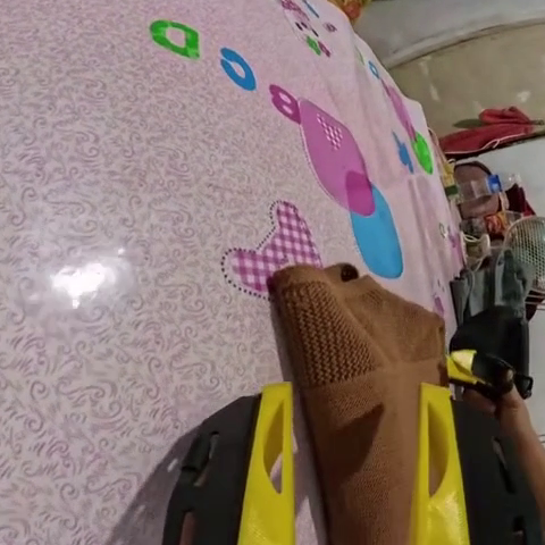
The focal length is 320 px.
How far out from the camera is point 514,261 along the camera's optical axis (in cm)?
83.0

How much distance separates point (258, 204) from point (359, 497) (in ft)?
0.77

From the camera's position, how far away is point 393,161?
1.974 ft

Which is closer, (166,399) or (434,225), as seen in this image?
(166,399)

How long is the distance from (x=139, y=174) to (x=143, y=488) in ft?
0.56

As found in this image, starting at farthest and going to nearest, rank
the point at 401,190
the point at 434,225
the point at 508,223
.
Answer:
the point at 508,223 > the point at 434,225 > the point at 401,190

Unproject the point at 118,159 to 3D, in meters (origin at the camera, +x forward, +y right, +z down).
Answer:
(0.179, -0.089, -0.070)

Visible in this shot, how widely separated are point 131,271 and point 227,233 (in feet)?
0.25

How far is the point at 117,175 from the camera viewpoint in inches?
6.93

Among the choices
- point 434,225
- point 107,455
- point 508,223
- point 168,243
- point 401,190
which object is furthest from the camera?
point 508,223

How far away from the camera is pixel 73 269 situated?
5.66 inches

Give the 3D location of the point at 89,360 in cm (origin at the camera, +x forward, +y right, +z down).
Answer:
(13.5, -8.6, 3.3)

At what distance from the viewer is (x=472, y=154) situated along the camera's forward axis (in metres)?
1.69

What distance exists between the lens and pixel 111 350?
0.474 ft

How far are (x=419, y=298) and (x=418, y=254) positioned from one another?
10.0 cm

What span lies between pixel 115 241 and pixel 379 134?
0.55 metres

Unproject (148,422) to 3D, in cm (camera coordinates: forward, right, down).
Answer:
(14.3, -6.5, 6.9)

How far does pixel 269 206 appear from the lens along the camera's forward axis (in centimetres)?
26.8

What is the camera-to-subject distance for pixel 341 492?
0.19 m

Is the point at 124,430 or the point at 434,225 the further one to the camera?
the point at 434,225

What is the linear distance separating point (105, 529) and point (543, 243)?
1.28m

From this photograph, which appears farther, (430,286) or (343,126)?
(430,286)

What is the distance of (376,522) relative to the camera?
173 mm
